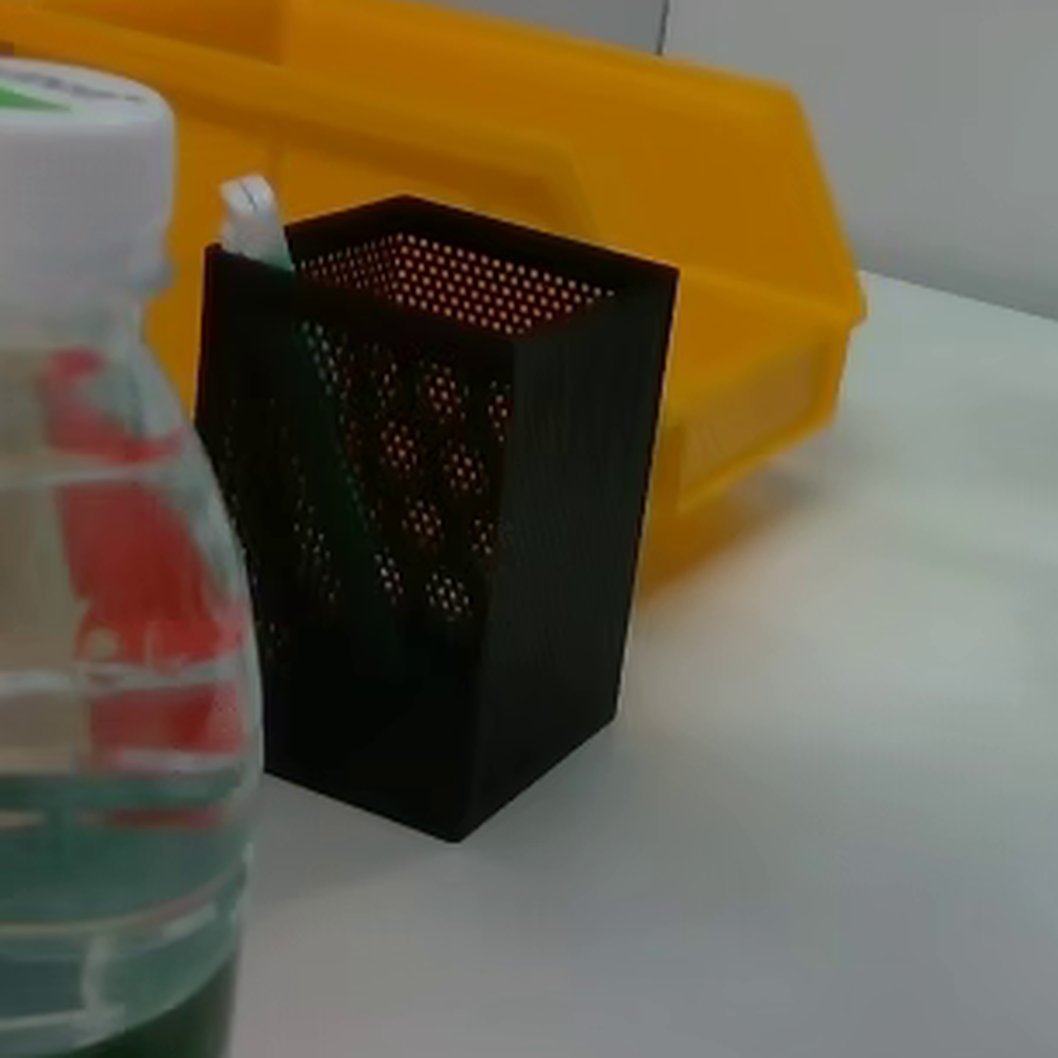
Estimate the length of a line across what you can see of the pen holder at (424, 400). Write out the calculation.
Physical span: about 13.2 cm
Edges: (367, 808), (450, 213)
Span in pixels = sqrt((450 - 367)^2 + (808 - 213)^2) = 601 px
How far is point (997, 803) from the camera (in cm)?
48.1
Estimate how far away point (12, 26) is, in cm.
56.2
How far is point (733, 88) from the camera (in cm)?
62.8
